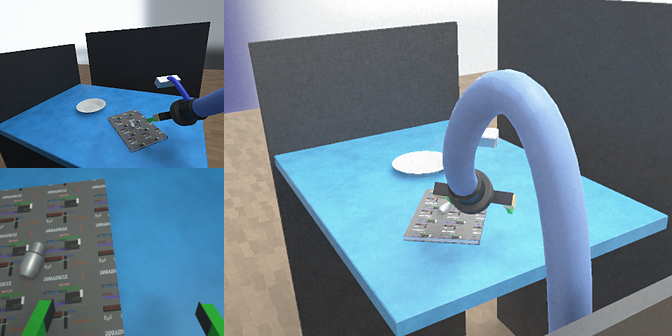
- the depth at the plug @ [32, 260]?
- Approximately 17.1 cm.
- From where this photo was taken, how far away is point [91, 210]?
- Approximately 21.1 cm.
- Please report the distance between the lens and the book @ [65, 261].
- Approximately 18.6 cm.
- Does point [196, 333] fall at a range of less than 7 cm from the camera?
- No.
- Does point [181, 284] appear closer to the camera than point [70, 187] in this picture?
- Yes.
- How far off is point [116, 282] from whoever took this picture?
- Approximately 17.6 cm.
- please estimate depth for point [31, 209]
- Approximately 21.5 cm.
